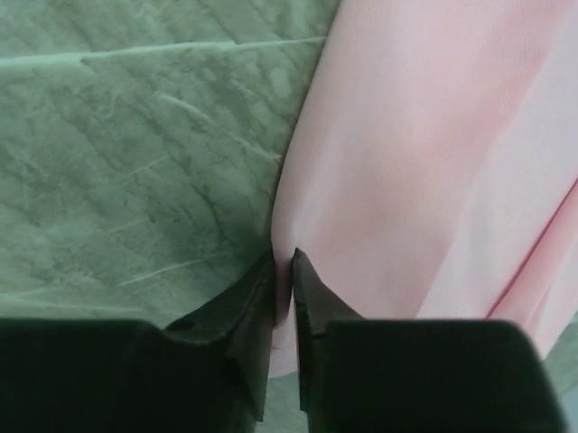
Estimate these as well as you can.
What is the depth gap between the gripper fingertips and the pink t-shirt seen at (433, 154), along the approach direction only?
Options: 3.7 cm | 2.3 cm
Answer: 3.7 cm
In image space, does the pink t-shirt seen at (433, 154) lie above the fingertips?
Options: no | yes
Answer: yes
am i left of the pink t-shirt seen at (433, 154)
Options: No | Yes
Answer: Yes
